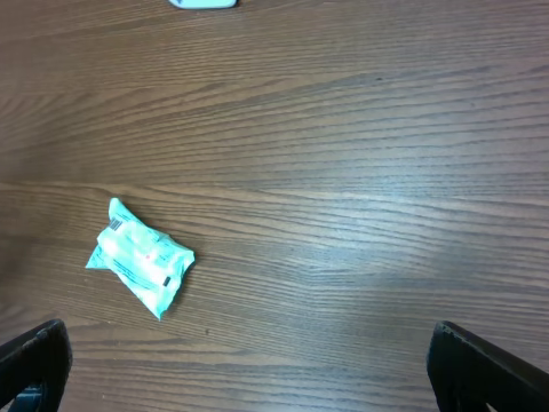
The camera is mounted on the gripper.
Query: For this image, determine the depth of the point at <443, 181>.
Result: 345 mm.
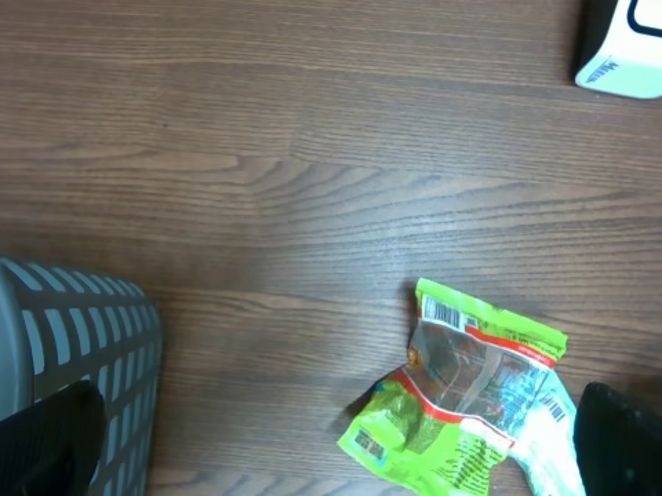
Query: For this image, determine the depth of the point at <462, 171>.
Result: 419 mm.
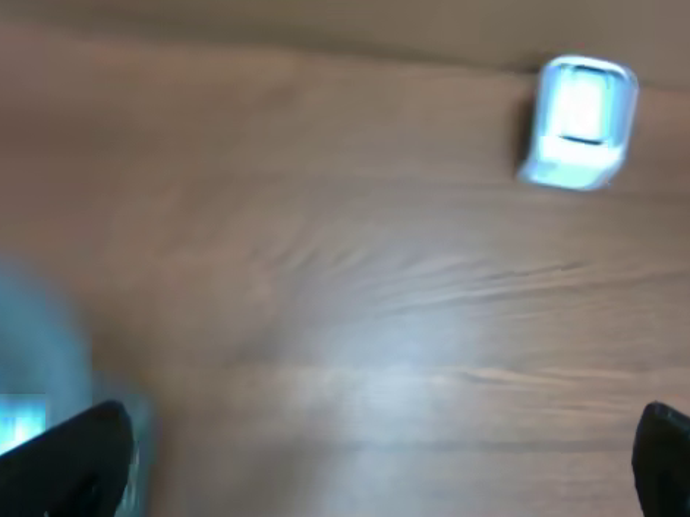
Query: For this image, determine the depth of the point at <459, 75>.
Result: 595 mm.
